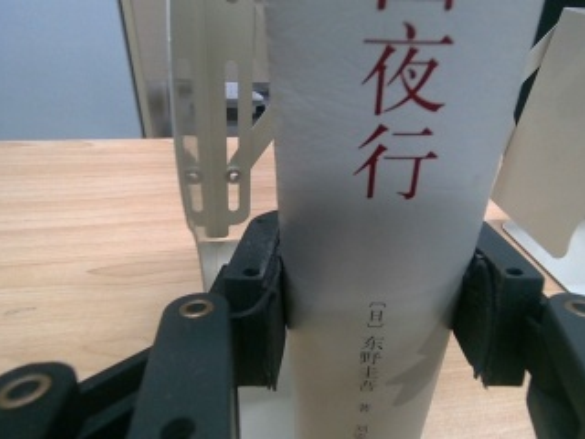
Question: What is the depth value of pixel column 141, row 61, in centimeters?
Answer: 119.8cm

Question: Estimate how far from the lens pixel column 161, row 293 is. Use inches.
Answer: 9.1in

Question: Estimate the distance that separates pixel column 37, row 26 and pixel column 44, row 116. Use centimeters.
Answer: 24.9cm

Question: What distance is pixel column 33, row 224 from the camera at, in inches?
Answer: 10.7in

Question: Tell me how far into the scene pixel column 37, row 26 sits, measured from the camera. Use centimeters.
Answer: 107.6cm

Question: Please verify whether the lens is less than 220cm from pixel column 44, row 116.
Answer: Yes

